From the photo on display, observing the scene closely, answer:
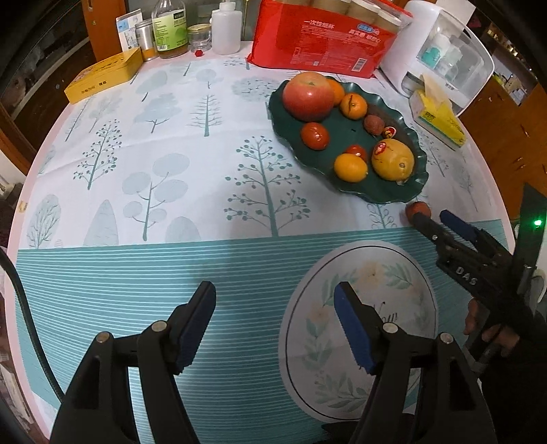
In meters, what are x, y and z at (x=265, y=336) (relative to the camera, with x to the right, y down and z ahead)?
(-0.006, 0.090, 0.164)

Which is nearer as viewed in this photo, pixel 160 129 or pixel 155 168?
pixel 155 168

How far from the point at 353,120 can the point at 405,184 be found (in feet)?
0.397

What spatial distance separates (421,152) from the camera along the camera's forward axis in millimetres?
245

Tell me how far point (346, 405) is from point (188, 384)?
0.152m

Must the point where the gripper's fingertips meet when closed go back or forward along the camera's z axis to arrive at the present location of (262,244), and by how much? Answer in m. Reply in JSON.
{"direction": "forward", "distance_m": 0.060}

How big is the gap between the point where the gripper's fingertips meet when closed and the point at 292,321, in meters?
0.062

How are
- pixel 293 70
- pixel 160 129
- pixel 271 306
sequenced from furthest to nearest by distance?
1. pixel 293 70
2. pixel 160 129
3. pixel 271 306

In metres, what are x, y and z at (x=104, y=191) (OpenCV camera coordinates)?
(-0.196, -0.047, 0.185)

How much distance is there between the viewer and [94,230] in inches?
6.68

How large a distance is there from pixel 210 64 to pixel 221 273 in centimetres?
38.1

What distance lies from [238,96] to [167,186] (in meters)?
0.175

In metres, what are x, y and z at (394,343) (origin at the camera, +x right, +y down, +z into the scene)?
(0.048, 0.044, 0.064)

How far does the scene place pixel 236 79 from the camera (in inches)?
10.93

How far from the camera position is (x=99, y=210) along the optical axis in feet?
0.583

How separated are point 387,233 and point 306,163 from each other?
0.394 ft

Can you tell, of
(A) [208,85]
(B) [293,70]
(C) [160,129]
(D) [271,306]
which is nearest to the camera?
(D) [271,306]

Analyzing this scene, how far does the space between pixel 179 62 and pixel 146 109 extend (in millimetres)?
170

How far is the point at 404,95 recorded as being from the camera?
1.148 feet

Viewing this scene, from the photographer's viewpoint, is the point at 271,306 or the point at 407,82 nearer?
the point at 271,306

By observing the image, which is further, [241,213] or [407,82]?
[407,82]

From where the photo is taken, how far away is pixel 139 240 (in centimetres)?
17.5

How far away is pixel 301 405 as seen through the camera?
14.3 centimetres

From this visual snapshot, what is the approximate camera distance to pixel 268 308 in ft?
0.566

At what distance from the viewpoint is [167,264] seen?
173mm

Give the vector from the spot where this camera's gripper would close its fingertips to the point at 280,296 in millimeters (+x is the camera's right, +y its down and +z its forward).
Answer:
(8, 22, 47)

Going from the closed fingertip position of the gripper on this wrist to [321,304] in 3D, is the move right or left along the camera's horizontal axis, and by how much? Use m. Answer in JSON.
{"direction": "right", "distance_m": 0.045}
